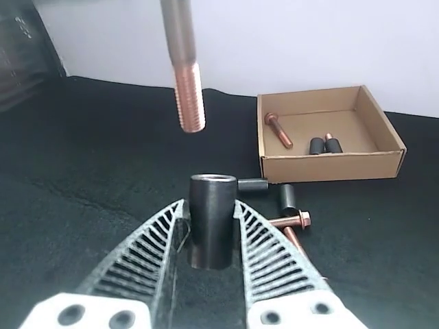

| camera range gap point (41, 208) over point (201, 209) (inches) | 11 |
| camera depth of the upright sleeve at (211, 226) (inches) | 5 |
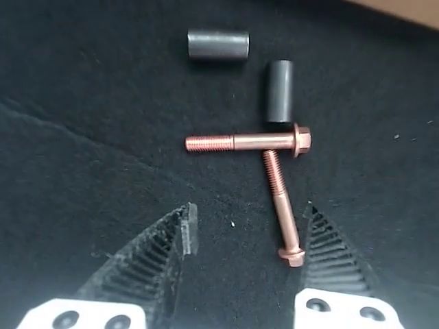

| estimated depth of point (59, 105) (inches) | 8 |
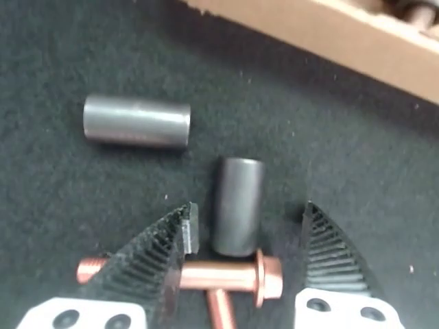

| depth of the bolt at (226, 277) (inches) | 5 |
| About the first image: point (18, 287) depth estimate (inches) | 12 |
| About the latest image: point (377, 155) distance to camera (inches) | 5 |
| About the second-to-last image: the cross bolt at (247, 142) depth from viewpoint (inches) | 8 |
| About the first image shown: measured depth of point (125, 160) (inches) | 18 |
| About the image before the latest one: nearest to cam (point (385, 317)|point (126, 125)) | point (385, 317) |
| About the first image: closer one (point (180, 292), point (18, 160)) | point (180, 292) |
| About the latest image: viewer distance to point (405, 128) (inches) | 5 |
